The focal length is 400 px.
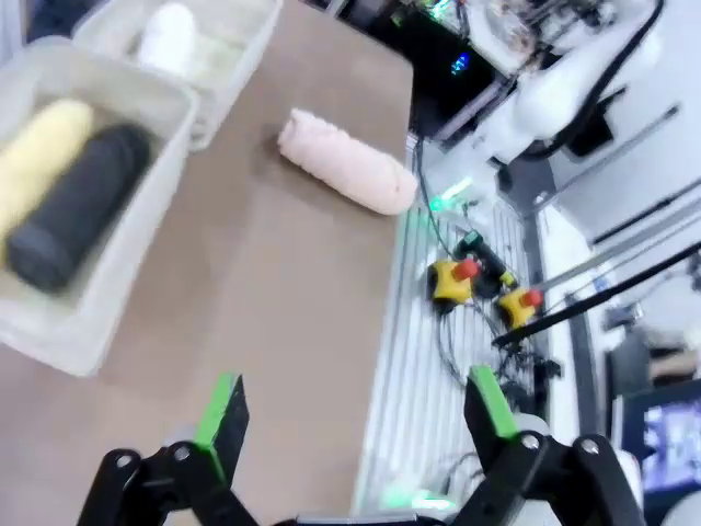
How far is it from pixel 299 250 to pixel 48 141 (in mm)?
336

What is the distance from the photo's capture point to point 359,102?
2.347ft

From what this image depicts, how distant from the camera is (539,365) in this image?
2.839ft

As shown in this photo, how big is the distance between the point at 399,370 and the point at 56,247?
0.576m

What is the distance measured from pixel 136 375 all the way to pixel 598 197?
287.9 cm

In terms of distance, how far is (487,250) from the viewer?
2.915ft

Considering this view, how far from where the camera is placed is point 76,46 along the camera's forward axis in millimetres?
302

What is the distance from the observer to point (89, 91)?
34.9 cm

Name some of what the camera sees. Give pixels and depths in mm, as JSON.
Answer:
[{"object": "dark grey towel", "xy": [79, 203], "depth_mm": 309}]

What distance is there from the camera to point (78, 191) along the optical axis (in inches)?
12.25

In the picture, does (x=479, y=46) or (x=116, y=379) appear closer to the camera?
(x=116, y=379)

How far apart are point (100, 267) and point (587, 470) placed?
0.300 meters

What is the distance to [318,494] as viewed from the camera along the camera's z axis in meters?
0.393

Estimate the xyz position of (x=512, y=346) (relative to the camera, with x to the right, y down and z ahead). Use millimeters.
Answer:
(389, 184, 882)

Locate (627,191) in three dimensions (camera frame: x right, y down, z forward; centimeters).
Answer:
(186.7, -52.8, 217.4)

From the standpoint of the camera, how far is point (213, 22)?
0.558 metres

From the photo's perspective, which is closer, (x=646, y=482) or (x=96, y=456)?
(x=96, y=456)

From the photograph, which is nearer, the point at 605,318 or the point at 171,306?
the point at 171,306
